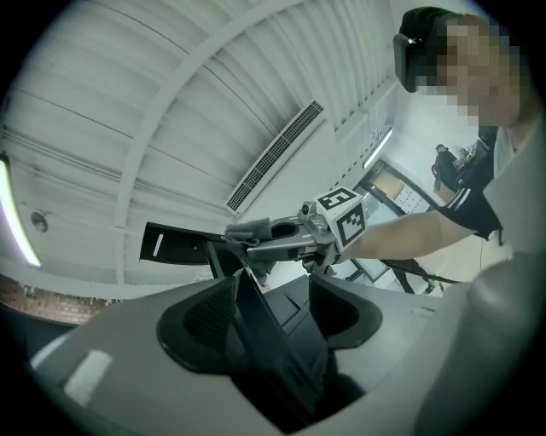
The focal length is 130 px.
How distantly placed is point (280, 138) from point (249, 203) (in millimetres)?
763

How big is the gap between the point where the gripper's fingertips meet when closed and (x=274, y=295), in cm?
34.3

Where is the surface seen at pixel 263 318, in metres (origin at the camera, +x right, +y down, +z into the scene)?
(-0.014, 0.151, 0.158)

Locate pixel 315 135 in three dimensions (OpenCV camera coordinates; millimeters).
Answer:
(444, -826, 1191)

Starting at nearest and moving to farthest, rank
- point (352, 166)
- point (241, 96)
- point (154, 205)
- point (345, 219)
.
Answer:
point (345, 219)
point (241, 96)
point (154, 205)
point (352, 166)

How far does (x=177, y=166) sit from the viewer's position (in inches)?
38.30

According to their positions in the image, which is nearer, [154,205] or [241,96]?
[241,96]

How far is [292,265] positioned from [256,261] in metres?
3.658

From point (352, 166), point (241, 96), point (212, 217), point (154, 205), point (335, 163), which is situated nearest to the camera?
point (241, 96)

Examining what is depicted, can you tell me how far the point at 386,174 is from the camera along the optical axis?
9.036ft

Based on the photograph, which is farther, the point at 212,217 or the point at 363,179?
the point at 363,179

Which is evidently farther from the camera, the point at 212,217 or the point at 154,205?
the point at 212,217

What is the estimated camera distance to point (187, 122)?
78.0 cm

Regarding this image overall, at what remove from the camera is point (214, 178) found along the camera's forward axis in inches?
50.58

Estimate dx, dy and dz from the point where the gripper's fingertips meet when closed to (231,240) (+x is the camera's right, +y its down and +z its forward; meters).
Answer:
(-0.065, -0.017, 0.063)

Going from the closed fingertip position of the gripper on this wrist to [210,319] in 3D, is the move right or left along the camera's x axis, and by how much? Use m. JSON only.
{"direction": "left", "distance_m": 0.044}

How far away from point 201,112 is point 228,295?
1247mm

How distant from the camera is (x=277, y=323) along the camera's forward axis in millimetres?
166

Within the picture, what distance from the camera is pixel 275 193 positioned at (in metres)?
1.526

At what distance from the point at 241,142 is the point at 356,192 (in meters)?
3.476

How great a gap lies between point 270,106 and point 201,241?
1.388 m

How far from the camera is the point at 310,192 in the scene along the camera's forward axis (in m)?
2.697

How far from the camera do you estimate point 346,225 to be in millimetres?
166

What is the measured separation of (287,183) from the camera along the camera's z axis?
1521 millimetres

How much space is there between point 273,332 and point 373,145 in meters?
4.347

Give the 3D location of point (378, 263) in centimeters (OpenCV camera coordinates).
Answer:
(261.3, 121.9, 255.5)

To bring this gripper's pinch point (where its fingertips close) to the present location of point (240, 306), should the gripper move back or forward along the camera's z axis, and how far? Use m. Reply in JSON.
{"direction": "forward", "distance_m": 0.042}
